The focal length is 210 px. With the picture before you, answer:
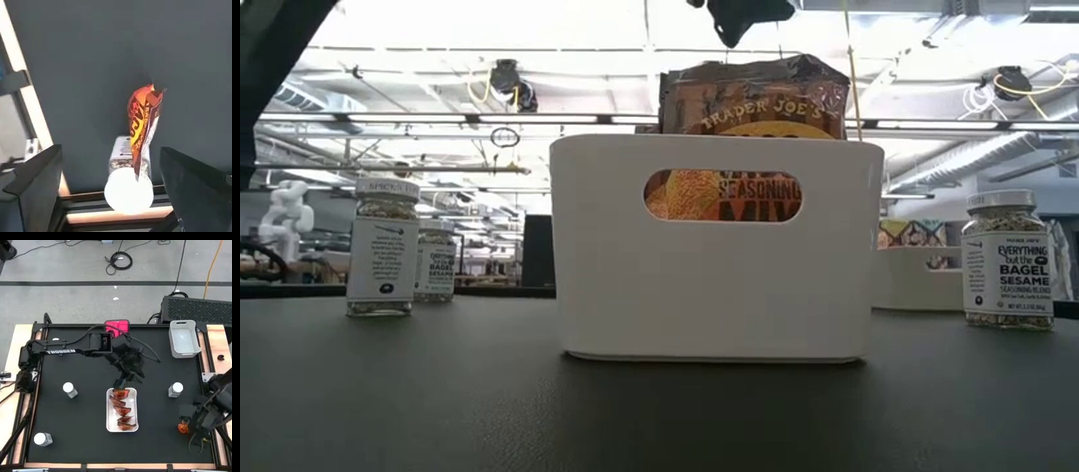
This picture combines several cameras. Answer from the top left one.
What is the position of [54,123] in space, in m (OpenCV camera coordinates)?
(-0.092, 0.011, 0.301)

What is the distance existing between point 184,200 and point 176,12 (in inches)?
8.70

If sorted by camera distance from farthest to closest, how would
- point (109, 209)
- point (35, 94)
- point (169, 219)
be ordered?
point (109, 209), point (35, 94), point (169, 219)

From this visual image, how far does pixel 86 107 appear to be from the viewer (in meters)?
0.29

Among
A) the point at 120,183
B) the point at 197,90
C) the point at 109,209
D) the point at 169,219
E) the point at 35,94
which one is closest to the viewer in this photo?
the point at 120,183

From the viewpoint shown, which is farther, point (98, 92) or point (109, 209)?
point (109, 209)

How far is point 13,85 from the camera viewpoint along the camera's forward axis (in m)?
0.28

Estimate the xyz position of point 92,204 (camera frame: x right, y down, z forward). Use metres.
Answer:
(-0.036, 0.135, 0.313)

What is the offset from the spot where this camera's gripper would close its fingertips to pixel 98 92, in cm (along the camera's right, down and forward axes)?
(-2.2, -5.1, 17.0)

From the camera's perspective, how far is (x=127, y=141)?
26.4 cm

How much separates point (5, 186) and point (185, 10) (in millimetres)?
255

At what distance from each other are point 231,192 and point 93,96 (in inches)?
9.12

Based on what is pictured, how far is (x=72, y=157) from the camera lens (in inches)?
12.32

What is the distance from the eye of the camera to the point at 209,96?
26.4cm

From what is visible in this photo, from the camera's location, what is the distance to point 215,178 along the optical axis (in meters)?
0.07

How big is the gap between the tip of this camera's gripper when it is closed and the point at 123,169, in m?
0.09

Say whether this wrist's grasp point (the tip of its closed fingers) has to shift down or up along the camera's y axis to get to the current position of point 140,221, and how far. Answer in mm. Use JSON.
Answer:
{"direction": "down", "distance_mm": 137}

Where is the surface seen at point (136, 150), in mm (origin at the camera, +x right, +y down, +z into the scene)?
(18, 31, 191)

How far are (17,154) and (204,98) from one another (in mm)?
1315

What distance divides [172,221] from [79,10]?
0.27 metres

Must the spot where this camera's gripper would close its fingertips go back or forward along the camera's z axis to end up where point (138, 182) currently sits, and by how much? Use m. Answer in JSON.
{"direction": "forward", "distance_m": 0.083}

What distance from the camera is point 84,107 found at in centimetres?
28.8

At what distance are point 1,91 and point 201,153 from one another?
0.958 feet

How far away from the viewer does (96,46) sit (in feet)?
0.86

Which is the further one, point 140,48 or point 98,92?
point 98,92

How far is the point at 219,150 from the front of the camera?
11.06 inches

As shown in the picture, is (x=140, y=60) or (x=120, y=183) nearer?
(x=120, y=183)
